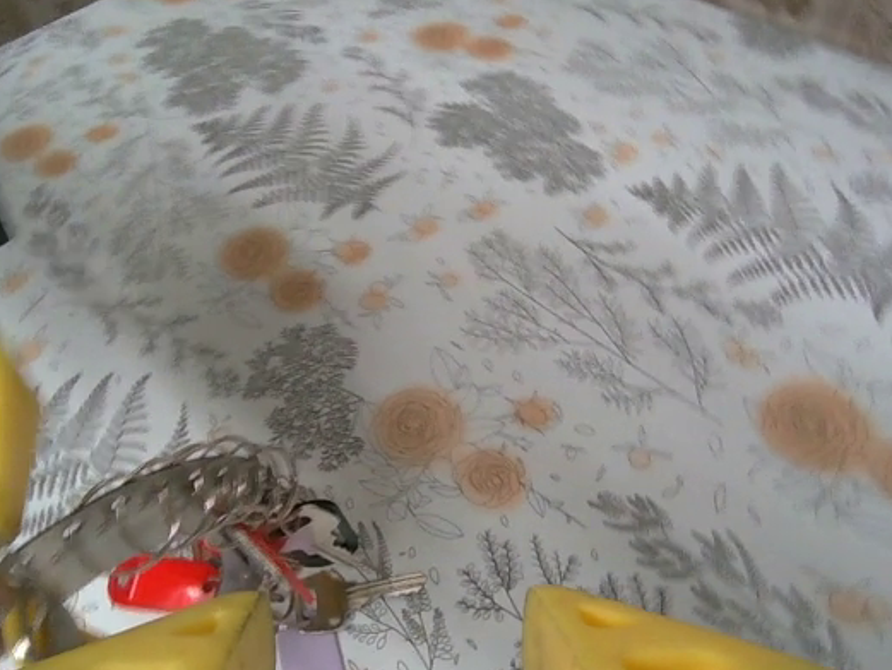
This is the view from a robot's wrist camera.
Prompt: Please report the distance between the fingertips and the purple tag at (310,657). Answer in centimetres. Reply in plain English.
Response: Distance from the fingertips to the purple tag at (310,657): 18.1 cm.

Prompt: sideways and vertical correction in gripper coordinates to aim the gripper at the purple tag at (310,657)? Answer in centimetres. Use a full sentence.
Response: The in-plane displacement from the gripper axis to the purple tag at (310,657) amounts to 3.1 cm to the left and 13.7 cm down.

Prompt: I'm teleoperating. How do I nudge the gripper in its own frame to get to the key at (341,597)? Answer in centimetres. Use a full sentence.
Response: In the end effector's frame, the offset from the fingertips to the key at (341,597) is 1.9 cm to the left, 12.0 cm down and 12.8 cm forward.

